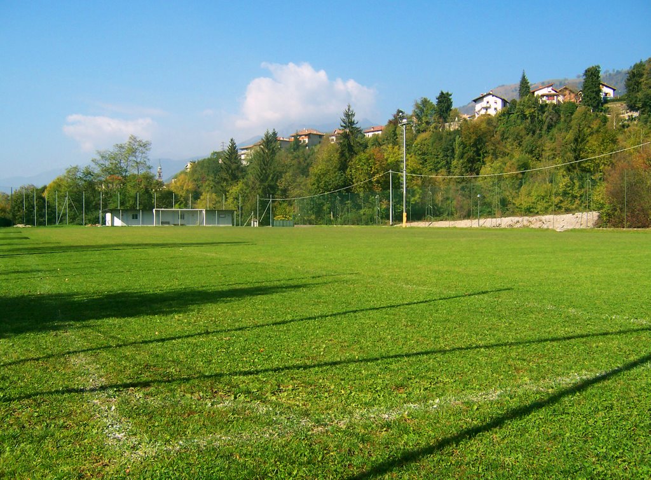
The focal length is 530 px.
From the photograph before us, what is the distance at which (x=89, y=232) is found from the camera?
141 ft

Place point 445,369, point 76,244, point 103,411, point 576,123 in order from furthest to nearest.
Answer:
1. point 576,123
2. point 76,244
3. point 445,369
4. point 103,411

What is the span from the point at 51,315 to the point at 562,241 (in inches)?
896

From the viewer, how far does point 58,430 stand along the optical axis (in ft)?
10.2

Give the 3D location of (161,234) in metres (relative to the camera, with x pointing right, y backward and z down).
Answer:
(-12.06, -39.19, -0.42)

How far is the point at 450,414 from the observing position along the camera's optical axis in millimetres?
3350

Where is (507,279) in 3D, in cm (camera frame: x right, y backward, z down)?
(351, -1026, 76)

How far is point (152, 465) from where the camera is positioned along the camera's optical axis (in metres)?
2.72

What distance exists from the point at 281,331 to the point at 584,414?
3.23 m

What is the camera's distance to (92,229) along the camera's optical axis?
52.7 m

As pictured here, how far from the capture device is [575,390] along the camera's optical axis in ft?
12.4

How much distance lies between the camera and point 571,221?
4412 centimetres

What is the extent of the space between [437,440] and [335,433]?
0.58m

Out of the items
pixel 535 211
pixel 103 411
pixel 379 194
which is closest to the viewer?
pixel 103 411

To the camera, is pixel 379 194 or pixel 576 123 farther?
pixel 576 123

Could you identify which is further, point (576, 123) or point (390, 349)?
point (576, 123)

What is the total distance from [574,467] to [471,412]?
78 centimetres

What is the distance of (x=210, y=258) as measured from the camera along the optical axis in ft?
52.7

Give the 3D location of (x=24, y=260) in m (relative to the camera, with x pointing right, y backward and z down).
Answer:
(-8.57, -15.15, 0.60)

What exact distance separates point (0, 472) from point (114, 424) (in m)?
0.67

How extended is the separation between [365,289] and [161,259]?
8723 millimetres

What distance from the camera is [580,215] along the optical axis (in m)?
43.7

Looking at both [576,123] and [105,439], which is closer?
[105,439]
